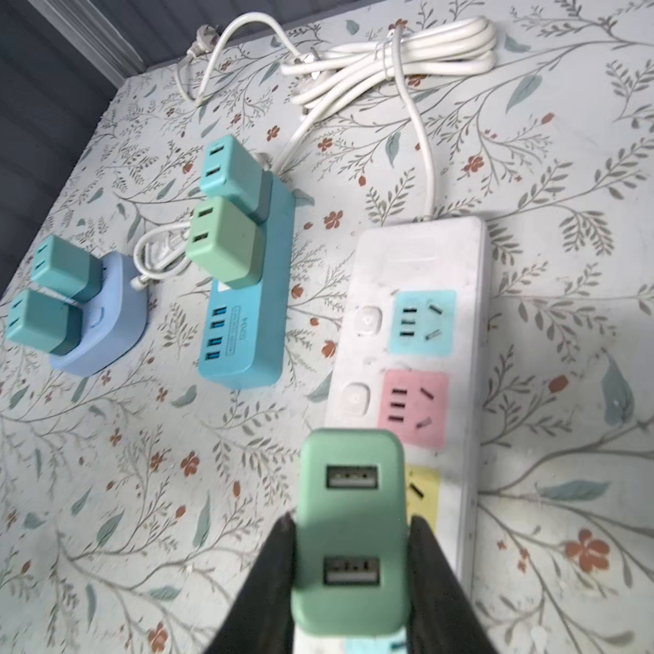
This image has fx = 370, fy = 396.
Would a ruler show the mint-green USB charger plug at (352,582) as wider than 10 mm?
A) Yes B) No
A) Yes
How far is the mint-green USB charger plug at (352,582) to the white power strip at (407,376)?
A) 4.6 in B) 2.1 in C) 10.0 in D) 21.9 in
A) 4.6 in
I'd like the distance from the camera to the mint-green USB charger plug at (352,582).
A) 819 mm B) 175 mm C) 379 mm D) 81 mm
D) 81 mm
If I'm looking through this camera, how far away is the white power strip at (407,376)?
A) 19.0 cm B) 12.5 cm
A) 19.0 cm
